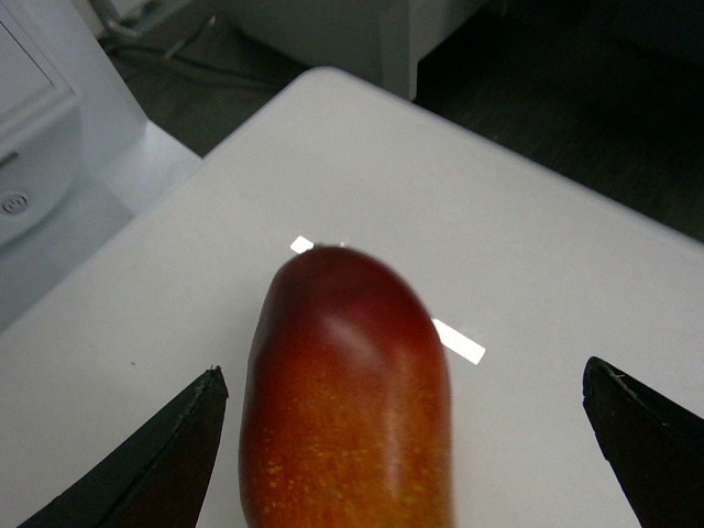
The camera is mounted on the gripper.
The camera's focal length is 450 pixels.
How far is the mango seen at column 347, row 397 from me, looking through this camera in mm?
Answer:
110
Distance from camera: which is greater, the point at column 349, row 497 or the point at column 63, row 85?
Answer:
point at column 63, row 85
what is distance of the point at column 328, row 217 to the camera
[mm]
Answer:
223
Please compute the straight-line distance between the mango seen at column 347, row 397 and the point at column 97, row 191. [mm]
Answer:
236
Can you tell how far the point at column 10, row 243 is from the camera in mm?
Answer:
242
